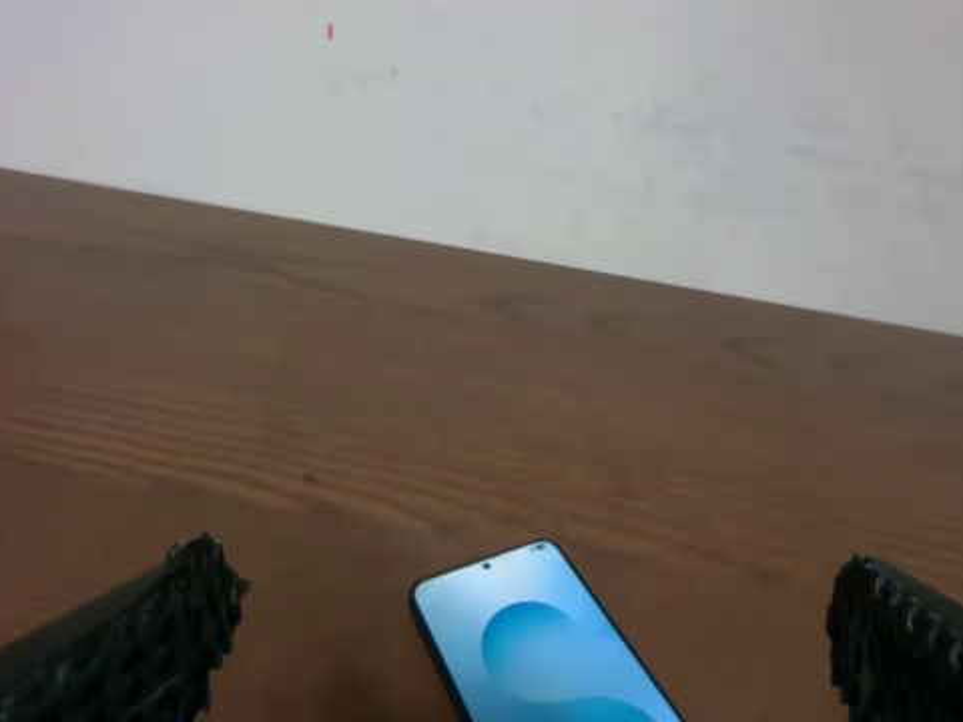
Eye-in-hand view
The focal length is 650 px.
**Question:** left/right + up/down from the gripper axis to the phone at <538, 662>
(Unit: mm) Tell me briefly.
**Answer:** Move 3 millimetres right and 149 millimetres down.

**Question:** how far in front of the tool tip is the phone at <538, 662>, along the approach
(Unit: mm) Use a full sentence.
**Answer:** In the gripper's forward direction, the gap from the tips to the phone at <538, 662> measures 108 millimetres.

